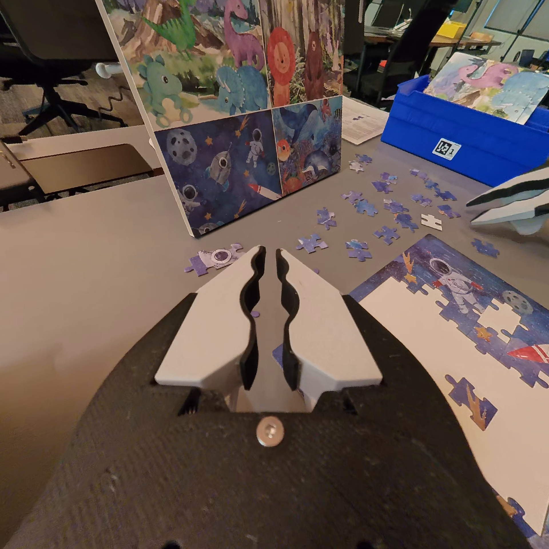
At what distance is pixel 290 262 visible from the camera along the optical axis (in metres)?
0.12

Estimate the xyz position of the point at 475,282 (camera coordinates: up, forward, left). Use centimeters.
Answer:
(-1.0, 29.2, -25.5)

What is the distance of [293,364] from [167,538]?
0.150 ft

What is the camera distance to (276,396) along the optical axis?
0.605 ft

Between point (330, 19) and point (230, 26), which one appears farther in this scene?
point (330, 19)

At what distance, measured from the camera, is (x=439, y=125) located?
45.4 cm

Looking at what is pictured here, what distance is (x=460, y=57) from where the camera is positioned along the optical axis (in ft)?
1.82

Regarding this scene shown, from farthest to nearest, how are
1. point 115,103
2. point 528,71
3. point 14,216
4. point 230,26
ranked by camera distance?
1. point 115,103
2. point 528,71
3. point 14,216
4. point 230,26

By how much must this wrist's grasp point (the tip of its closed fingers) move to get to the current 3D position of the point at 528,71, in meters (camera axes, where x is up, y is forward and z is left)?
(0.436, 0.358, -0.563)

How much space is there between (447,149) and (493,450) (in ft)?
1.71

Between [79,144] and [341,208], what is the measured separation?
0.43m

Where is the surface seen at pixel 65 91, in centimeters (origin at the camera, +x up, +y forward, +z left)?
(169.0, 212.5, 192.8)

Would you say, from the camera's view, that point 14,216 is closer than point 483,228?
Yes

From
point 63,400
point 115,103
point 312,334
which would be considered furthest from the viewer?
point 115,103

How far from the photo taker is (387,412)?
0.06 m

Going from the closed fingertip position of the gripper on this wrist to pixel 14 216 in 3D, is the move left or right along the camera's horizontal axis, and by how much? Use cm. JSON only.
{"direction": "left", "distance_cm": 29.7}

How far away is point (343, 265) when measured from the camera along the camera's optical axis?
0.924 ft

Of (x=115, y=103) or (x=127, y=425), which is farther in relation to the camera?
(x=115, y=103)

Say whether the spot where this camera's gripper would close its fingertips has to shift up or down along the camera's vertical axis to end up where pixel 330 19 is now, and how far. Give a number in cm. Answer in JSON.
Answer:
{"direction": "up", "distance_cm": 31.3}

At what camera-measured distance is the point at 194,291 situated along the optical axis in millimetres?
234

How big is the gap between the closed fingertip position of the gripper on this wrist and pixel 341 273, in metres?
0.14

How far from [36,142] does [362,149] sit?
0.58 m

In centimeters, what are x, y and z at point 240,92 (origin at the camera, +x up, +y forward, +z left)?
(20.0, 25.3, 3.7)

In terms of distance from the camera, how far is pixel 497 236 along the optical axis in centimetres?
36.1

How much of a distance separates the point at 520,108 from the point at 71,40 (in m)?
0.77

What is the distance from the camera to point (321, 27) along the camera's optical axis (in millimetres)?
291

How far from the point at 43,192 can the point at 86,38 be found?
201 mm
